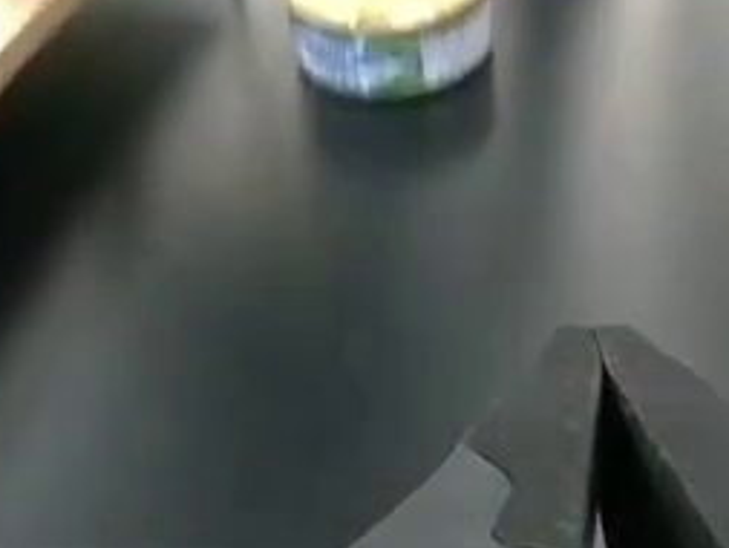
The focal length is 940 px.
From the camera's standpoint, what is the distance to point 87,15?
1.428ft

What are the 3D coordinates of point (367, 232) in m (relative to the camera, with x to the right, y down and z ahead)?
(0.002, -0.014, 0.317)

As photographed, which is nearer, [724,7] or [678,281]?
[678,281]

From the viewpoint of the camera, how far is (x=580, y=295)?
0.940 ft

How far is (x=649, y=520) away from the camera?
78 mm

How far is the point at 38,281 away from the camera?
319mm

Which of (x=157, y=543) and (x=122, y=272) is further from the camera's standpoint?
(x=122, y=272)

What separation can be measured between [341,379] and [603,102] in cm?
15.8

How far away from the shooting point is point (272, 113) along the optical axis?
36.9cm

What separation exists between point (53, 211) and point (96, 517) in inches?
4.97

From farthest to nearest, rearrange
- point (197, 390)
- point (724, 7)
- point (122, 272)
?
point (724, 7), point (122, 272), point (197, 390)

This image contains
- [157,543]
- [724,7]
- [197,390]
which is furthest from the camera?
[724,7]

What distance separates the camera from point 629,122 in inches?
13.50

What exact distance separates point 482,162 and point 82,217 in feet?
0.458

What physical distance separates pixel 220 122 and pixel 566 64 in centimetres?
14.0

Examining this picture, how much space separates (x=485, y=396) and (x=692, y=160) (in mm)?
127

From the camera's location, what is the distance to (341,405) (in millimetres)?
270

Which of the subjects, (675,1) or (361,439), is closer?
(361,439)

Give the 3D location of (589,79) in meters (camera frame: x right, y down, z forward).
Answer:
(0.091, -0.078, 0.363)

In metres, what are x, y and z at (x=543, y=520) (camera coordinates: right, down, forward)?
(0.012, 0.017, 0.063)

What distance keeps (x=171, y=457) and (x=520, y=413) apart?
200 millimetres

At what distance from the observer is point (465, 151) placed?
0.341 metres

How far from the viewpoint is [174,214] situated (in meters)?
0.334
